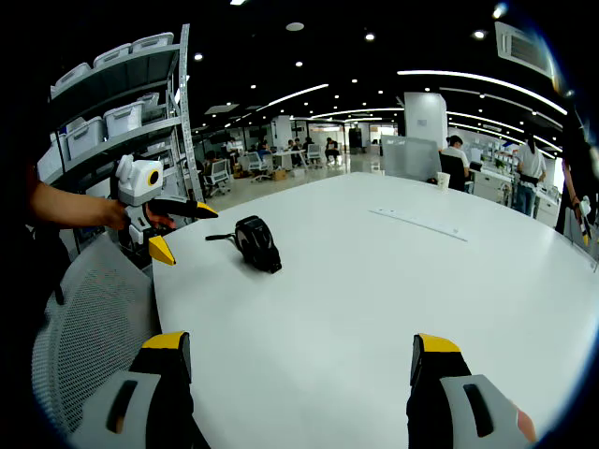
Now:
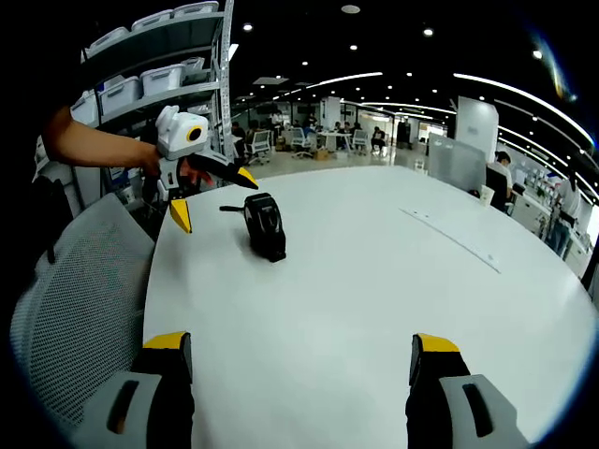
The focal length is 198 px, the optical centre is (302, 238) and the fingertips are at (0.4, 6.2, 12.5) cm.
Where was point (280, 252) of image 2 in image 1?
[276, 263]
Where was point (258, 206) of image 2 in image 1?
[251, 227]
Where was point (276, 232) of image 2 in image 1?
[269, 248]
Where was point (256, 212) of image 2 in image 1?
[250, 233]
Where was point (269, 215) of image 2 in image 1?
[262, 233]
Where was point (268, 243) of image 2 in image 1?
[264, 258]
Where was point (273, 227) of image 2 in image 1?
[267, 243]
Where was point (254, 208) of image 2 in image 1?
[247, 229]
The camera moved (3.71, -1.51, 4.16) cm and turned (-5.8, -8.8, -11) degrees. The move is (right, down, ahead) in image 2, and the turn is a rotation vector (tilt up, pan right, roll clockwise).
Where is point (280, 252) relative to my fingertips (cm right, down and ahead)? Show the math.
Same point in image 1: (276, 263)
Lens distortion: small
Corrected for the turn = (276, 263) rotated by (5.8, 8.8, 11) degrees = (304, 240)
Parallax in x = 304 - 280 = 24 px
Pixels from centre = 304 - 302 = 2 px
Depth = (focal length · move right - pixels from centre · move ahead) / parallax = (198 · 3.71 - 2 · 4.16) / 24 = (734.58 - 8.32) / 24 = 726.26 / 24 = 30.3 cm
Right of the camera ≈ -3.3 cm
Down from the camera ≈ 2.0 cm
From the fingertips = (right, down, depth) - fingertips = (-3.3, 2.0, 30.3) - (0.4, 6.2, 12.5) = (-3.7, -4.2, 17.8) cm
Between the fingers? no
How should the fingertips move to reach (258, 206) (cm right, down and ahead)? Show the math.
Same point in image 1: (251, 227)
Lens distortion: small
Corrected for the turn = (251, 227) rotated by (5.8, 8.8, 11) degrees = (287, 201)
Parallax in x = 287 - 258 = 29 px
Pixels from centre = 287 - 302 = -15 px
Depth = (focal length · move right - pixels from centre · move ahead) / parallax = (198 · 3.71 - (-15) · 4.16) / 29 = (734.58 - (-62.4)) / 29 = 796.98 / 29 = 27.5 cm
Right of the camera ≈ -6.1 cm
Down from the camera ≈ -4.7 cm
From the fingertips = (right, down, depth) - fingertips = (-6.1, -4.7, 27.5) - (0.4, 6.2, 12.5) = (-6.5, -10.9, 15.0) cm
Between the fingers? no
